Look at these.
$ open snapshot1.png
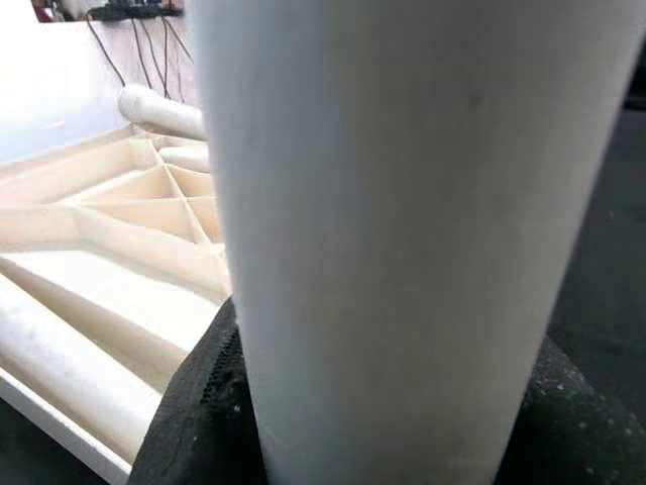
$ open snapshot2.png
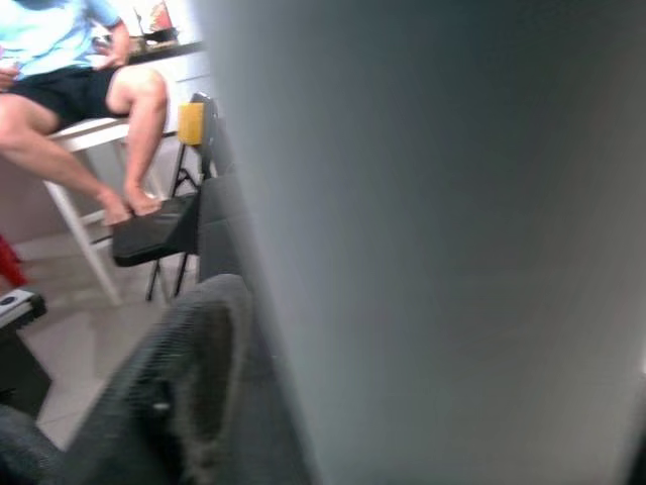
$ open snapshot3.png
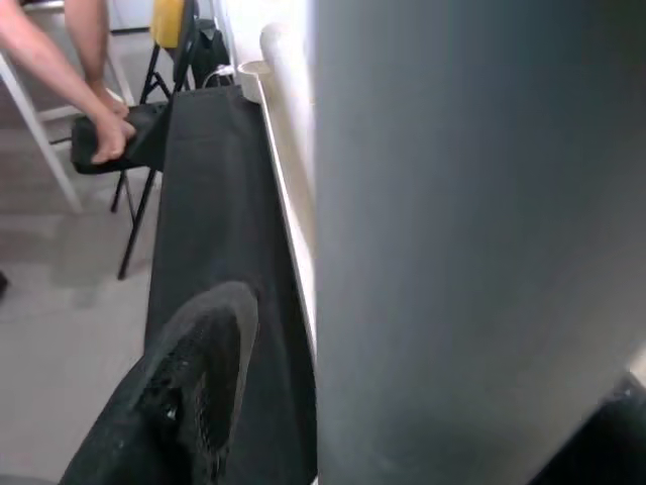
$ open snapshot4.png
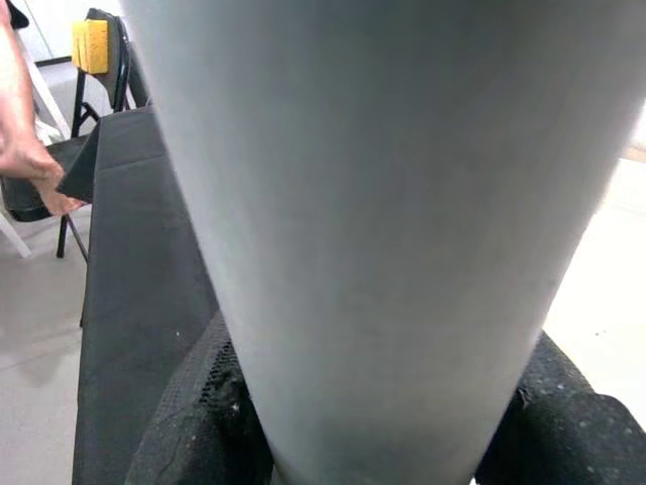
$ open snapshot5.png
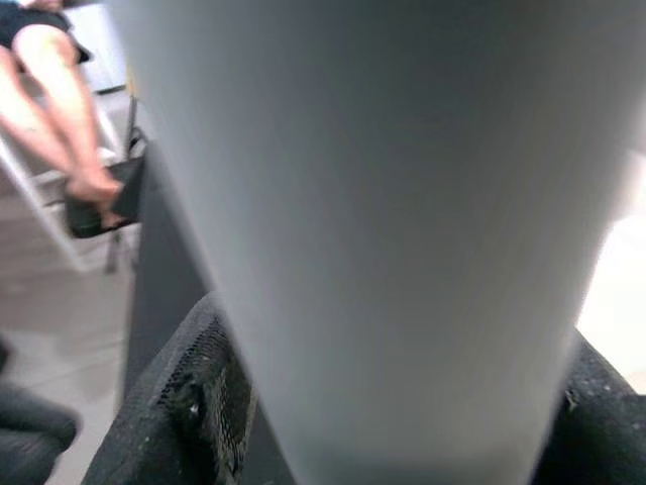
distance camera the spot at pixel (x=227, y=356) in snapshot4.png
About 6.6 centimeters from the camera.

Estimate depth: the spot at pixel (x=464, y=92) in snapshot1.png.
Depth: 3.9 centimeters.

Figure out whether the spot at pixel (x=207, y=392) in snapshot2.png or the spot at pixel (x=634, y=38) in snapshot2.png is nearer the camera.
The spot at pixel (x=634, y=38) in snapshot2.png sits closer.

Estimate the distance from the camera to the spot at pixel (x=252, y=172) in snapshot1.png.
About 4.7 centimeters from the camera.

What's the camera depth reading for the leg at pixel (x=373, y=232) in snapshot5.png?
The leg at pixel (x=373, y=232) in snapshot5.png sits about 4.5 centimeters away.

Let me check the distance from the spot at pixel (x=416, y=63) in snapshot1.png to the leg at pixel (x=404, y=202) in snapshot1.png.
About 1.4 centimeters apart.

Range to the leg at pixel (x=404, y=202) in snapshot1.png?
4.3 centimeters, roughly.

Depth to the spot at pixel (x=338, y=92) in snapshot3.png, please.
Roughly 6.1 centimeters from the viewpoint.

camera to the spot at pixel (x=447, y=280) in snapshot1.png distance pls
Close to 4.7 centimeters.

